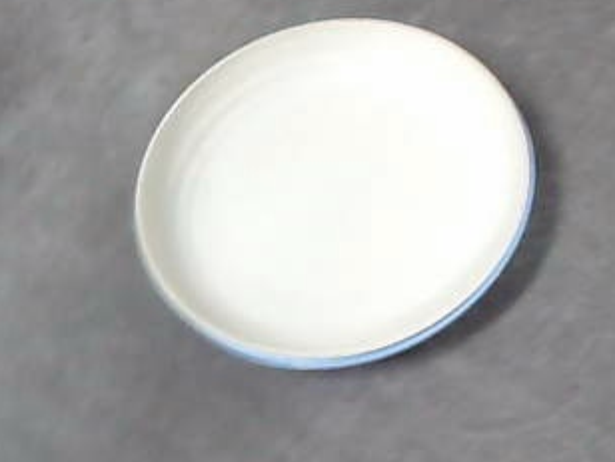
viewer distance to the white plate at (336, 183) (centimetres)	48.3
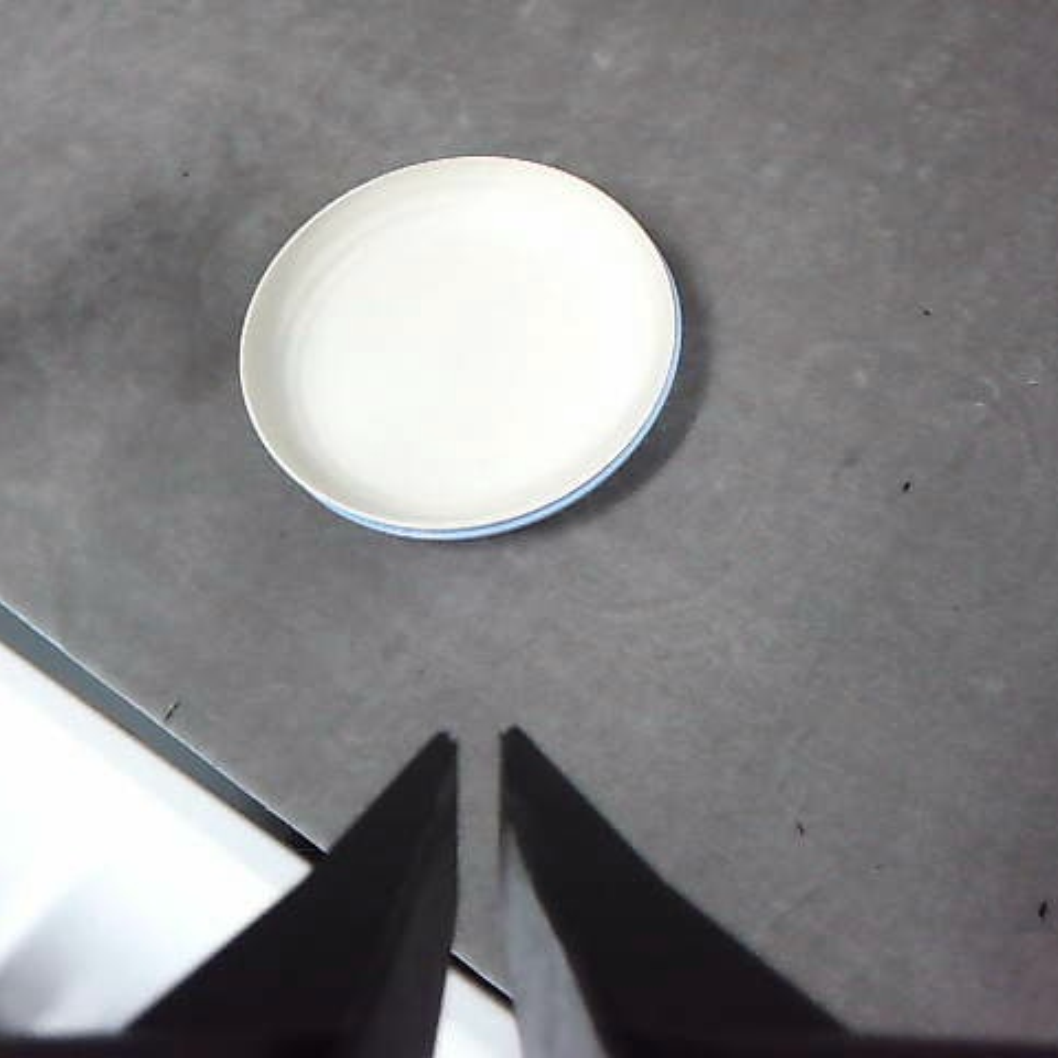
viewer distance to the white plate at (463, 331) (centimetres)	48.2
